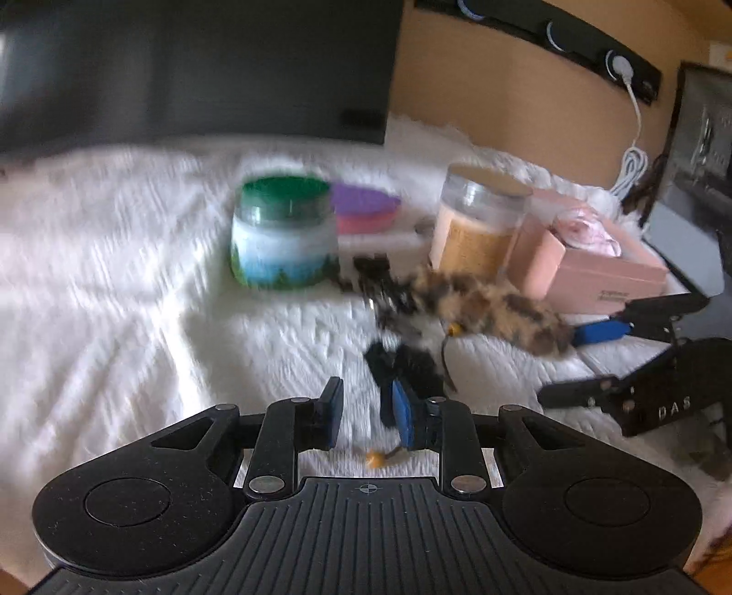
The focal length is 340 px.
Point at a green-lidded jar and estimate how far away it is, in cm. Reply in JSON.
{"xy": [286, 230], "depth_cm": 21.0}
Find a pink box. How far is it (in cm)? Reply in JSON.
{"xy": [580, 282], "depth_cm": 27.2}
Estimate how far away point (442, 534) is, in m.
0.047
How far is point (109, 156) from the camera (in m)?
0.325
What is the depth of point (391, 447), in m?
0.162
